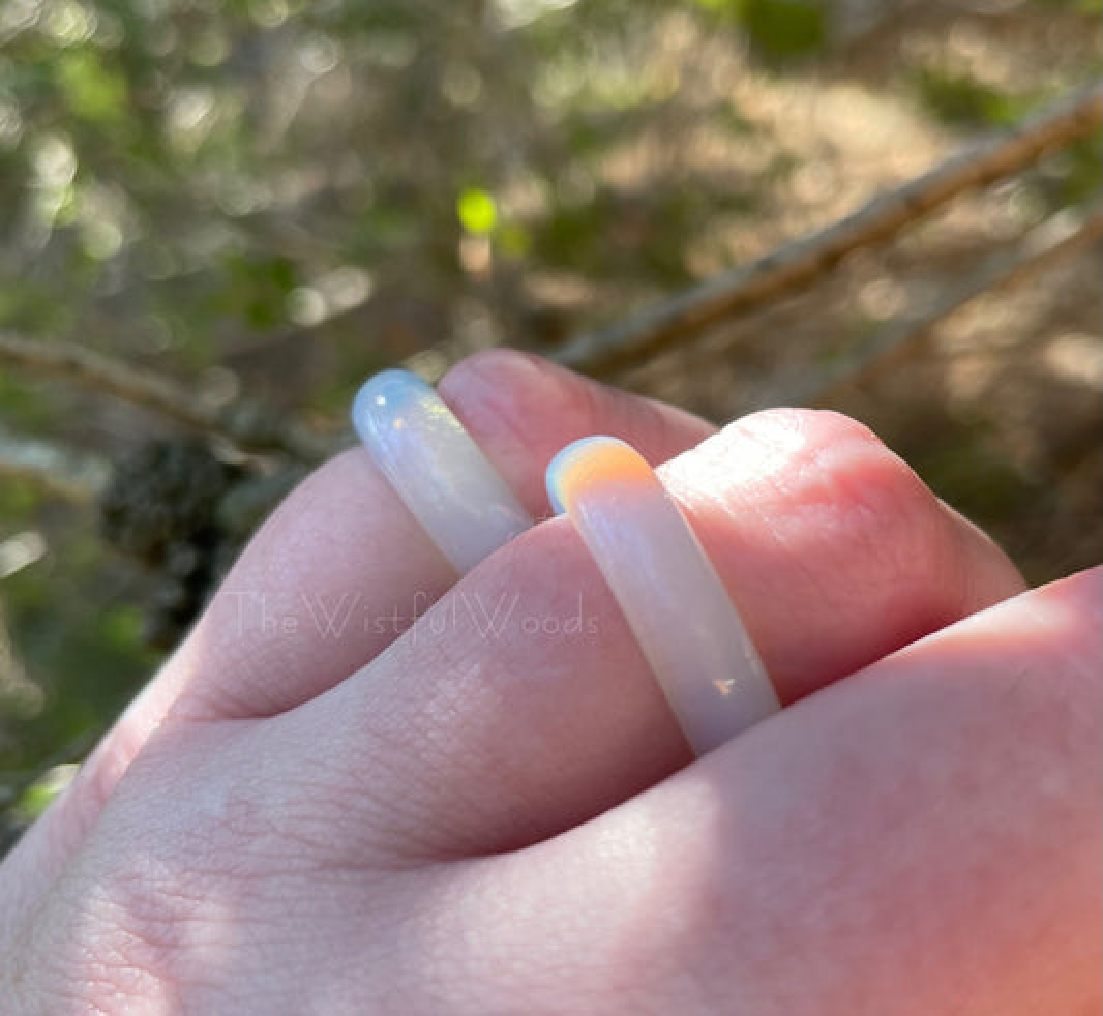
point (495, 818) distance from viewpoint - 119 millimeters
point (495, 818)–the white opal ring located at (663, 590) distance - 17 millimeters
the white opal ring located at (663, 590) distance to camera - 118 millimeters
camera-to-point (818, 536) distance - 126 millimeters
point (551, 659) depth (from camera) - 120 millimeters
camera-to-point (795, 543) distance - 126 millimeters
